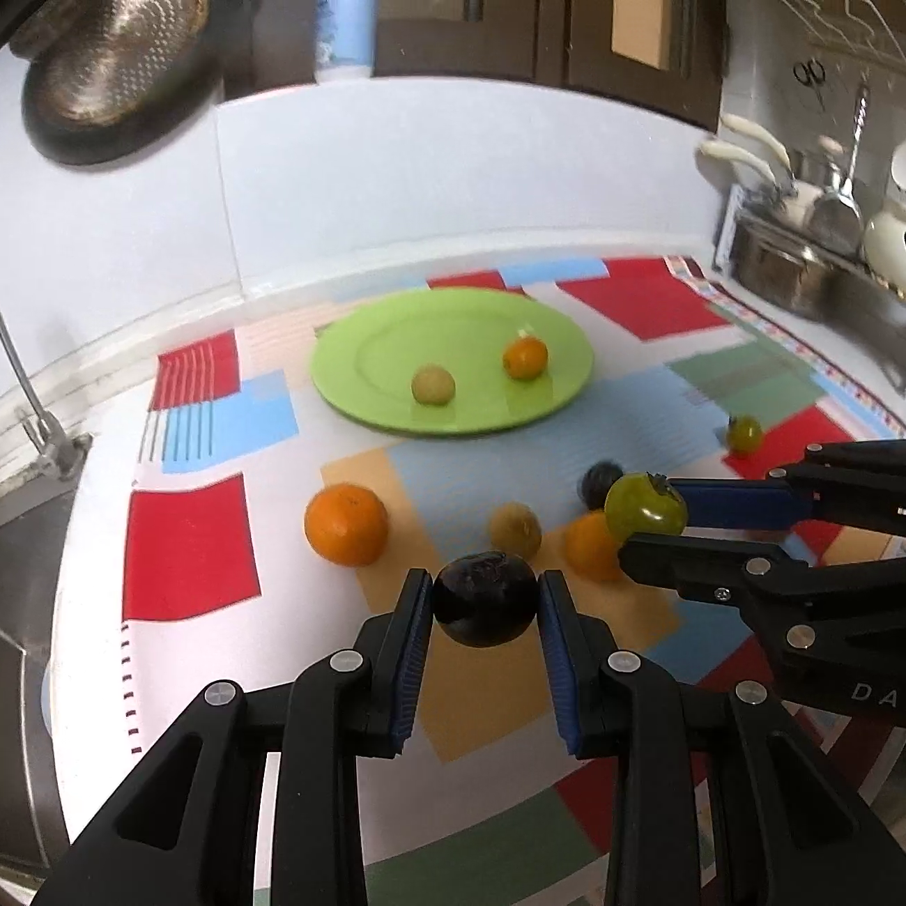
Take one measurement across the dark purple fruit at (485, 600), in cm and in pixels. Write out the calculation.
Physical size: about 2.6 cm
Edges: (476, 553), (495, 646)
Size in pixels = sqrt((495 - 476)^2 + (646 - 553)^2) = 95 px
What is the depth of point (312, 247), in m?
0.35
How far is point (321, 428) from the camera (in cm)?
27.1
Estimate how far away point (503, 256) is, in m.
0.44
